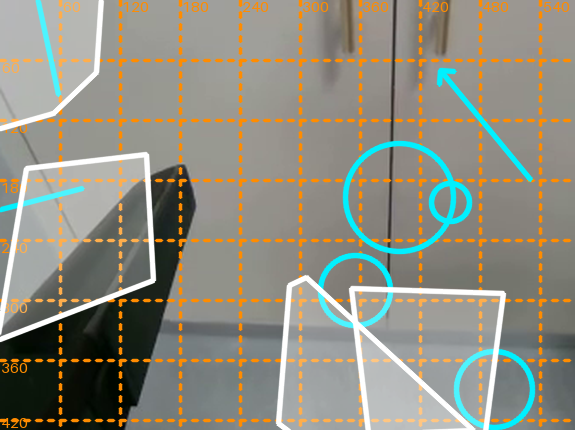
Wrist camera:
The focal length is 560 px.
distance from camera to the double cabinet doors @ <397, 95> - 51.3 centimeters
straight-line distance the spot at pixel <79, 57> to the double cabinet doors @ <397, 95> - 29.5 centimeters
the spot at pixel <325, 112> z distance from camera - 53.9 centimeters
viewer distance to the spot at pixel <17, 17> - 52.2 centimeters
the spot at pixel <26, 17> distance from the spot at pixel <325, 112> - 27.5 centimeters
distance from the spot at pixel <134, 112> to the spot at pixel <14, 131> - 14.1 centimeters
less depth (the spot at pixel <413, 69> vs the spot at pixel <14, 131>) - The spot at pixel <413, 69>
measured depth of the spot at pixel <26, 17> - 52.0 centimeters
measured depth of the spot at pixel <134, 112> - 57.5 centimeters
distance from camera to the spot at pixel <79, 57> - 54.0 centimeters
